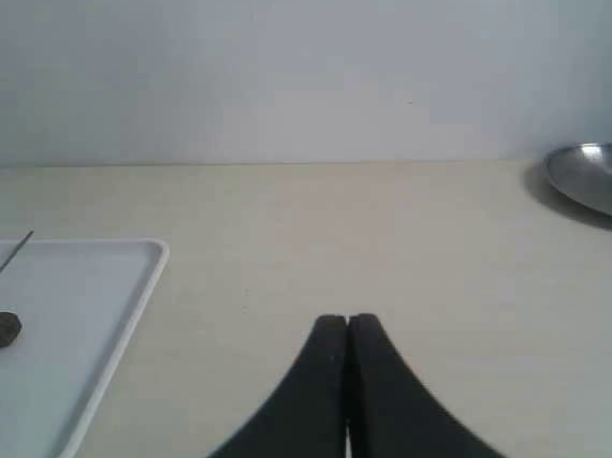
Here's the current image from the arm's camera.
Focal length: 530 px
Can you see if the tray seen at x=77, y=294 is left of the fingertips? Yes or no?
yes
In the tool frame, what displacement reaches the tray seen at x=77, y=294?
left: 0.217m, then down: 0.149m, then forward: 0.290m
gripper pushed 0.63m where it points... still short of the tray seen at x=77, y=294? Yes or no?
no
